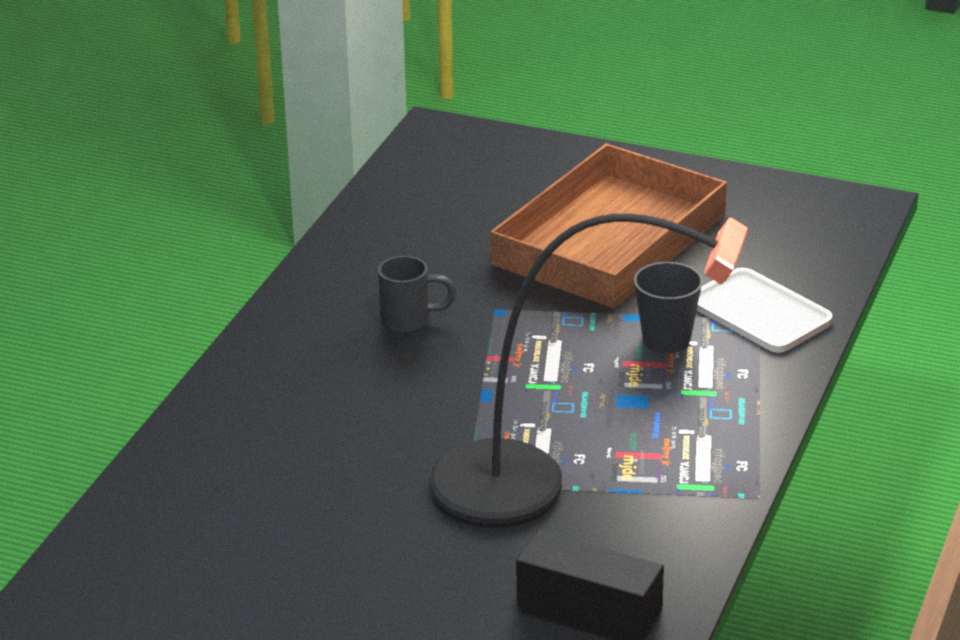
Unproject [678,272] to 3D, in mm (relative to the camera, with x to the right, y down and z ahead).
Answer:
(260, -62, 3214)

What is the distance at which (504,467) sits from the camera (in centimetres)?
297.1

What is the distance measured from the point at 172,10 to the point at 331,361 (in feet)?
7.987

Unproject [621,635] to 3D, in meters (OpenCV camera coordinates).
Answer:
(0.158, 0.352, 2.736)

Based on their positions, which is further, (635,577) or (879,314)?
(879,314)

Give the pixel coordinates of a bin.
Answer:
(613, 246)

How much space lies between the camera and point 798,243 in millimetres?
3427

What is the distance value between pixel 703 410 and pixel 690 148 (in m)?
1.874

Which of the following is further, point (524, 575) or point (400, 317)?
point (400, 317)

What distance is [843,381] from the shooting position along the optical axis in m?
4.218

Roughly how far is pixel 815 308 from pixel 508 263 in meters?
0.426

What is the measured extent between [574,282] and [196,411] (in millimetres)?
555

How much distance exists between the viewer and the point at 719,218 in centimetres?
348.5

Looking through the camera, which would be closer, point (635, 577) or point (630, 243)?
point (635, 577)

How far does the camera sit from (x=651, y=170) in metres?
3.535

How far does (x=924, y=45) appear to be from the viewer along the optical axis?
17.276 feet

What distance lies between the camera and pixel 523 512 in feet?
9.520

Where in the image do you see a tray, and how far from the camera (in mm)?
[763,310], 3280 mm

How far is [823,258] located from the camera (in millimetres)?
3393
